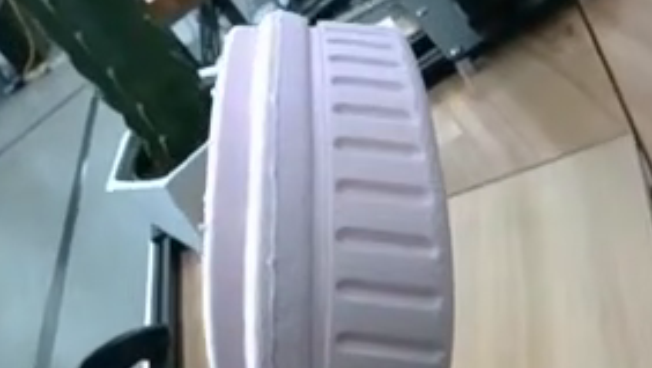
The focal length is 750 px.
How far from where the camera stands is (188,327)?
0.617 metres

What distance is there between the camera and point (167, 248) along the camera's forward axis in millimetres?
708

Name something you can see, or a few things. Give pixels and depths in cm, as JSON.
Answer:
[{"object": "pink slide", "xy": [329, 278], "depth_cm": 7.8}]

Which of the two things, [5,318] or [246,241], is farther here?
[5,318]

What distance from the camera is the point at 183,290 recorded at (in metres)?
0.662

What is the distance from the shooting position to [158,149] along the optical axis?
55.0cm

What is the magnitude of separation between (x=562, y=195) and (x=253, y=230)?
37.6 centimetres

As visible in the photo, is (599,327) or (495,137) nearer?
(599,327)

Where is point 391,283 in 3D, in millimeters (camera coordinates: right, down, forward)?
(7, 11, 79)

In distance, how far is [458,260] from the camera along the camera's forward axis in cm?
43.7

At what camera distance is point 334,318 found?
3.05 inches

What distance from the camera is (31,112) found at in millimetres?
5350

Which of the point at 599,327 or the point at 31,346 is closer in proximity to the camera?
the point at 599,327

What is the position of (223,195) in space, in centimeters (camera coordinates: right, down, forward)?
(-1.2, 0.1, 8.4)

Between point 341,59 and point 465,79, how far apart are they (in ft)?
1.926

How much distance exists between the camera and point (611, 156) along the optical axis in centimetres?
43.0

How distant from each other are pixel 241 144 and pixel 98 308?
2797 millimetres

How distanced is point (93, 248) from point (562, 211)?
2936 millimetres
